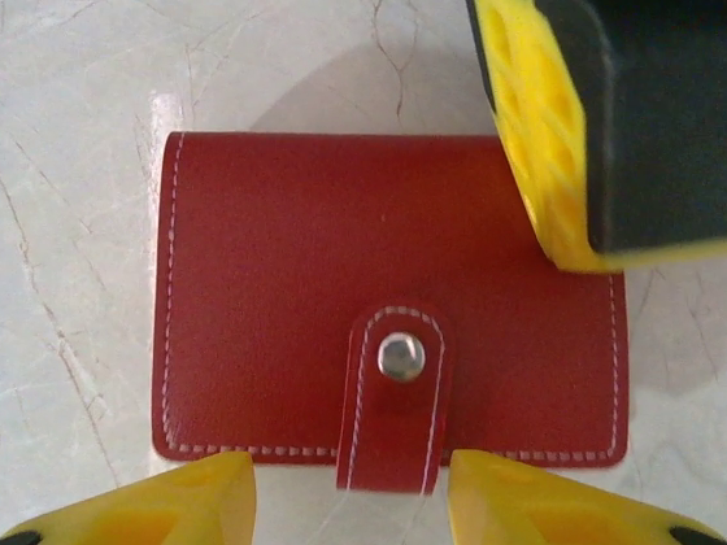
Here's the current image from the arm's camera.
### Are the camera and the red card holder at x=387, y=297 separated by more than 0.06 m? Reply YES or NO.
YES

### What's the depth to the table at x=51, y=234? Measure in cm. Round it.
approx. 13 cm

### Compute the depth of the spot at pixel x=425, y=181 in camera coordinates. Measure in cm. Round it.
approx. 11 cm

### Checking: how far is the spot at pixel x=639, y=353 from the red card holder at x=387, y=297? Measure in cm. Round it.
approx. 7 cm

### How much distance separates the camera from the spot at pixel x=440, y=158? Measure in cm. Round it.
approx. 11 cm

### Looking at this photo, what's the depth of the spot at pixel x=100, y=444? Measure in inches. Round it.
approx. 5 in

